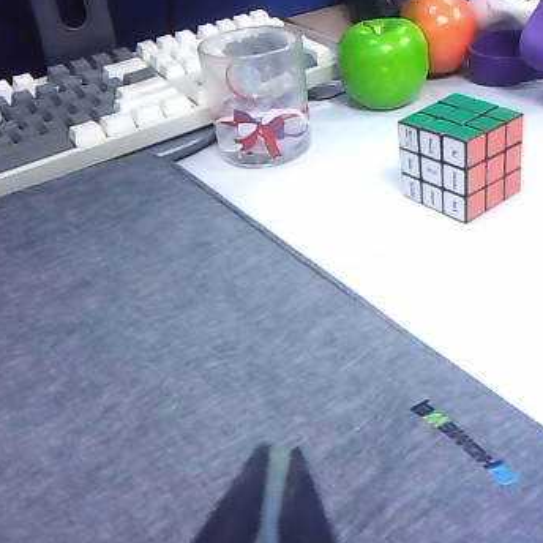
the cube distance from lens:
42.9 cm
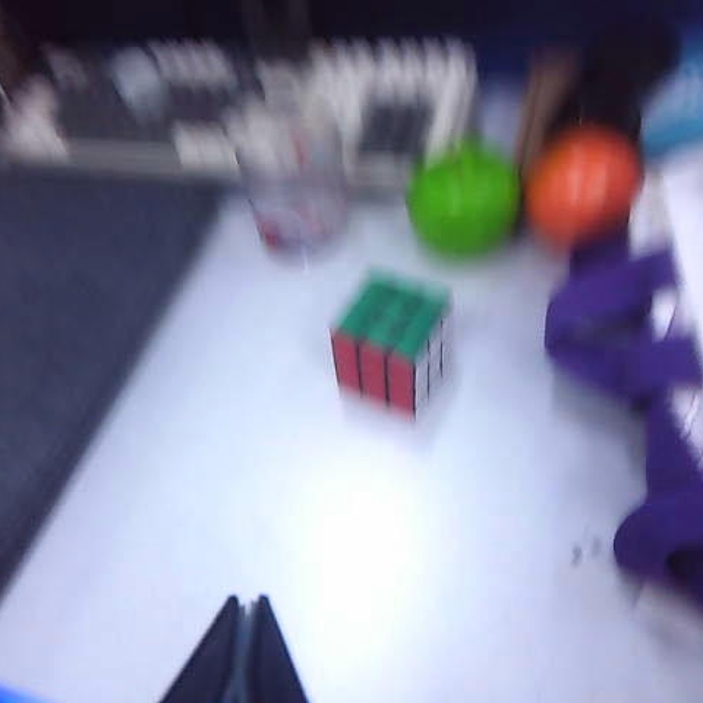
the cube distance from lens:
39.6 cm
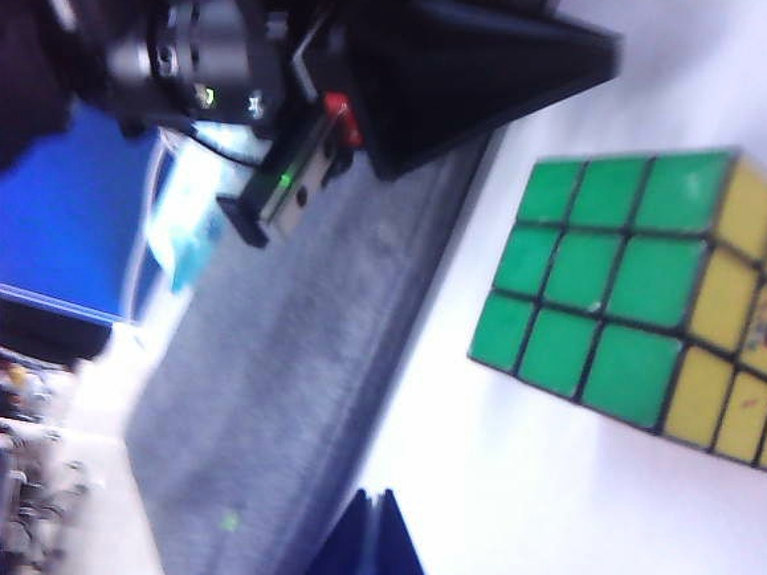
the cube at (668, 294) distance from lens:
11.7 cm
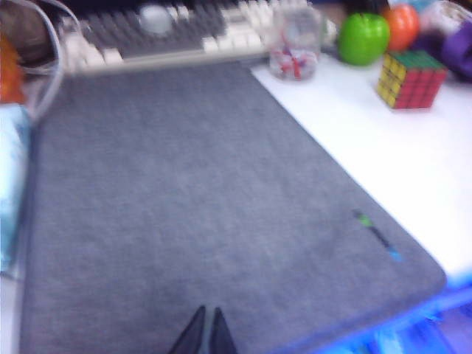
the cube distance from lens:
42.8 cm
